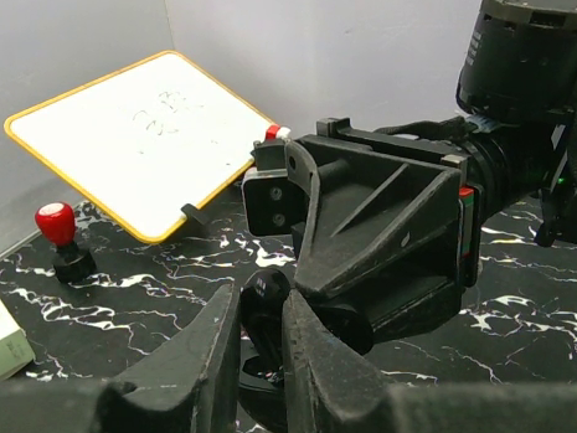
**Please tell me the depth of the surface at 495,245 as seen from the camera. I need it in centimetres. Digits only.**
47.5

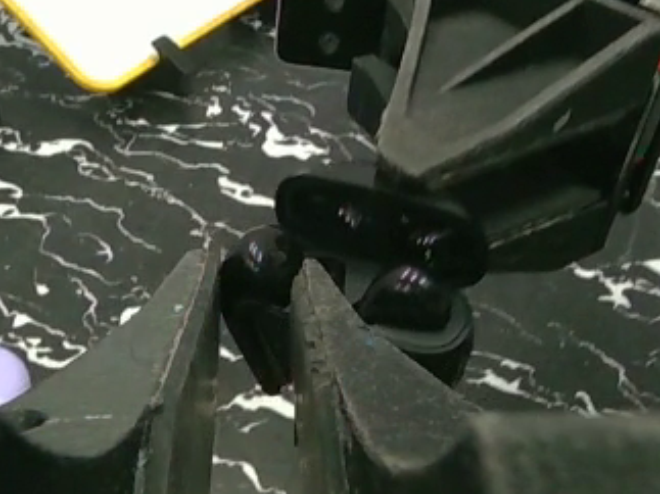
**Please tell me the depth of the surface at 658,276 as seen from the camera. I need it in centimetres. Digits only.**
42.0

